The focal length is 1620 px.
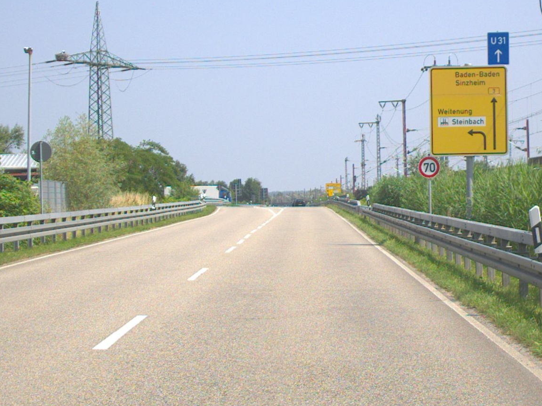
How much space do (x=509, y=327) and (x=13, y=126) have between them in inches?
1283

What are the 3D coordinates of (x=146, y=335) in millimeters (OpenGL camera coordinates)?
(-1237, -1311, -16162)

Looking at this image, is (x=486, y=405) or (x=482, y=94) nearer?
(x=486, y=405)

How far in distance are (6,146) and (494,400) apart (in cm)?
3400

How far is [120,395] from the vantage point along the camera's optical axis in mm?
11643

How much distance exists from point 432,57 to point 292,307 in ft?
82.7

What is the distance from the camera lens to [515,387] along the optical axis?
1199 centimetres

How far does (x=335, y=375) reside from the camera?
1282 cm

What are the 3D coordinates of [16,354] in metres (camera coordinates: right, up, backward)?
(-2.24, -1.33, -14.34)

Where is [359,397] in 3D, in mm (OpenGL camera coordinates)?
(632, -1385, -11577)

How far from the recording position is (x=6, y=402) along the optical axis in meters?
11.3

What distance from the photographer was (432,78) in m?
43.9

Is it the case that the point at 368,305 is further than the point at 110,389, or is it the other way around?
the point at 368,305

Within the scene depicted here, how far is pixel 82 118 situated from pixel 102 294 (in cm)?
4488

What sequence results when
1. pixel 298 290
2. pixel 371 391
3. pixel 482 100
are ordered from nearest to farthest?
pixel 371 391 → pixel 298 290 → pixel 482 100

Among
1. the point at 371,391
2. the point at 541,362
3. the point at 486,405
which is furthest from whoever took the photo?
the point at 541,362

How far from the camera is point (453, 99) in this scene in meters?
43.9

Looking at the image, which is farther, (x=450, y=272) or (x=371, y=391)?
(x=450, y=272)

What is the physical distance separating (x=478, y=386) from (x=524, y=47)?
32.5 metres

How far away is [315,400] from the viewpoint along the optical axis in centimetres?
1145

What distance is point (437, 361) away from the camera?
45.5 feet

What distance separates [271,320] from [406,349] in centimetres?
292

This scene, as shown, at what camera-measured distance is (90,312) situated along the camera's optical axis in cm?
1880
